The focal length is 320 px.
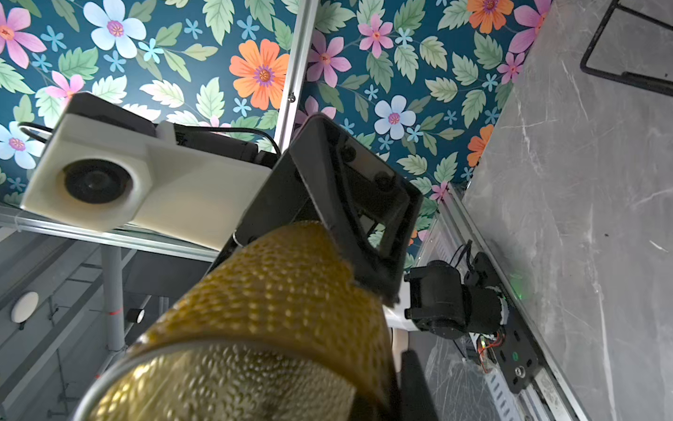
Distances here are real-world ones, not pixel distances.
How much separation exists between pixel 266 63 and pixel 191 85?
0.475 ft

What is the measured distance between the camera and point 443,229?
68.8 cm

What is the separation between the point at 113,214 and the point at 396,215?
12.4cm

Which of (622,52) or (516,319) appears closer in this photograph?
(622,52)

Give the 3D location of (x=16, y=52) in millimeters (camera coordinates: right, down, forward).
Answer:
(-531, -255, 624)

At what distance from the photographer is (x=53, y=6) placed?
583 mm

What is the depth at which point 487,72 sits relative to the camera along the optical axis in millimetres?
586

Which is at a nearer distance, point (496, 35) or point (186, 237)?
point (186, 237)

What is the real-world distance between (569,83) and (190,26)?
0.62m

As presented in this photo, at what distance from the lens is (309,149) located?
137 mm

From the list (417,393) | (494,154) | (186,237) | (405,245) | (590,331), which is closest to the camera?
(417,393)

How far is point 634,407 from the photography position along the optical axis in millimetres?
263

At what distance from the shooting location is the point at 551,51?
437 mm

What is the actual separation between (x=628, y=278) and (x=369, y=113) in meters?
0.50

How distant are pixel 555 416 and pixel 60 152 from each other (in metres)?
0.48

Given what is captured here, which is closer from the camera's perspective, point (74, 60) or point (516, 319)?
point (516, 319)

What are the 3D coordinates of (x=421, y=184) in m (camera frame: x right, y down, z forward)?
(0.206, -0.059, 0.722)

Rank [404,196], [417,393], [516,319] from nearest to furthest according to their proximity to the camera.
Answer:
1. [417,393]
2. [404,196]
3. [516,319]

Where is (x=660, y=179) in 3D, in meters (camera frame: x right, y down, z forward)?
(0.318, -0.028, 0.261)

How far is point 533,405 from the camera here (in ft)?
1.22

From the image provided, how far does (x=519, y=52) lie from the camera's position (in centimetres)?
56.1

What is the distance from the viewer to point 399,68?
597 millimetres

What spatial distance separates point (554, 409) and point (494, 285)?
6.55 inches
